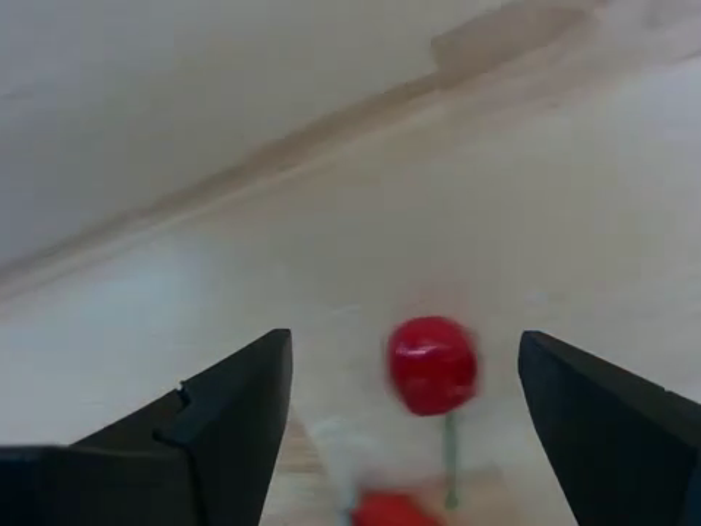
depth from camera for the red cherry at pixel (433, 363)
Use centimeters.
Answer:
Somewhere near 12.1 centimeters.
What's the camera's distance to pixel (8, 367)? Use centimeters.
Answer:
Maybe 14.4 centimeters.
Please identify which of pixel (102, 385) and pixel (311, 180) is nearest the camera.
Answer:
That would be pixel (311, 180).
